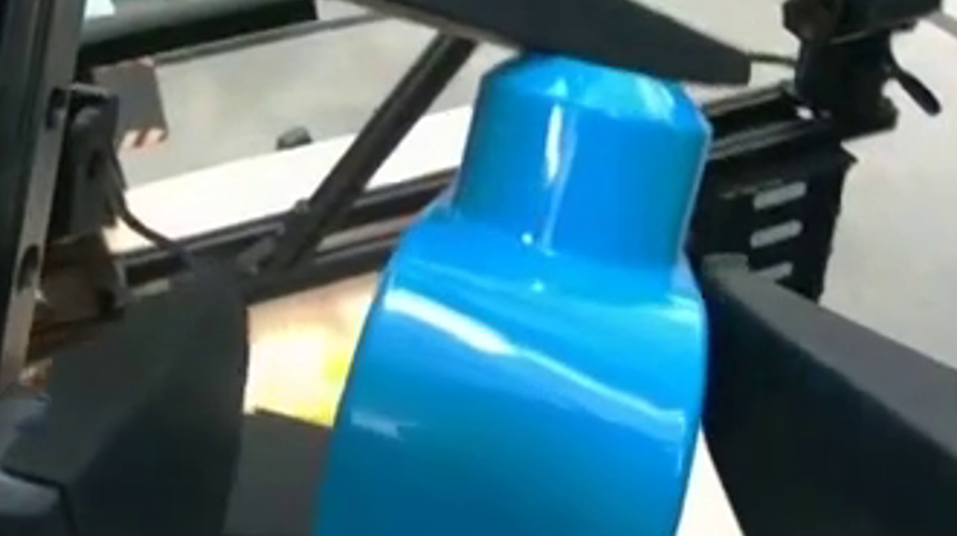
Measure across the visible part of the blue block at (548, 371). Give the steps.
True size ~ 2.9 cm
Endpoints: (365, 329), (699, 406)
Size in pixels = sqrt((699 - 365)**2 + (406 - 329)**2) = 343 px
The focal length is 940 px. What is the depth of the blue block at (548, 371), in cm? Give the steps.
Depth = focal length * true size / size in pixels = 940 * 2.9 / 343 = 7.9 cm
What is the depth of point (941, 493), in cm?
6.3
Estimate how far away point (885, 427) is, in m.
0.069
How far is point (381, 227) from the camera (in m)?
0.691
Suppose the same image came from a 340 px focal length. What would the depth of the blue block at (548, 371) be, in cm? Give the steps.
Depth = focal length * true size / size in pixels = 340 * 2.9 / 343 = 2.9 cm
